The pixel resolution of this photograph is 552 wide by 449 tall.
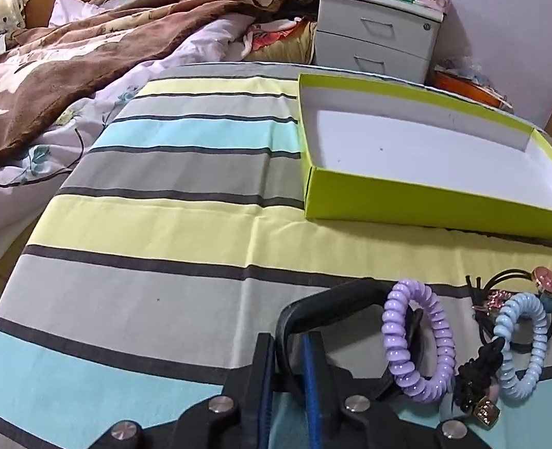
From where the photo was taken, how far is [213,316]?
5.38 inches

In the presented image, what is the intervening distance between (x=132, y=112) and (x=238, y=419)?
0.946 feet

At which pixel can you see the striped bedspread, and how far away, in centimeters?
(148,277), 14.9 centimeters

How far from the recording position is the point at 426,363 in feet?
0.405

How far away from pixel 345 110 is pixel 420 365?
0.748 ft

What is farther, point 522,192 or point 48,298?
point 522,192

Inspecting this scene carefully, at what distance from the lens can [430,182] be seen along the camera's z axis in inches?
8.30

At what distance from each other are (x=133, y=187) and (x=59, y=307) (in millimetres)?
93

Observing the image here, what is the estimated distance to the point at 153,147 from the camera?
22.8 cm

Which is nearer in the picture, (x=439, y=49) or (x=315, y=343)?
(x=315, y=343)

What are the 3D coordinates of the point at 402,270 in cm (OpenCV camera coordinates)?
(6.8, 2.4, 15.9)

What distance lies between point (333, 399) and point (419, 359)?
0.229 feet

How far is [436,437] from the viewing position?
0.056 metres

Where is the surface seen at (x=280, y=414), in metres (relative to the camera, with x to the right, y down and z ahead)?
(0.001, 0.073, 0.107)

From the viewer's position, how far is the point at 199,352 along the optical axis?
124 millimetres

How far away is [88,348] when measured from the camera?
0.393ft

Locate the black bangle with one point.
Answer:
(332, 304)

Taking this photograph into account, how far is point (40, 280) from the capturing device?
0.142m

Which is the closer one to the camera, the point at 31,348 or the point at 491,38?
the point at 31,348
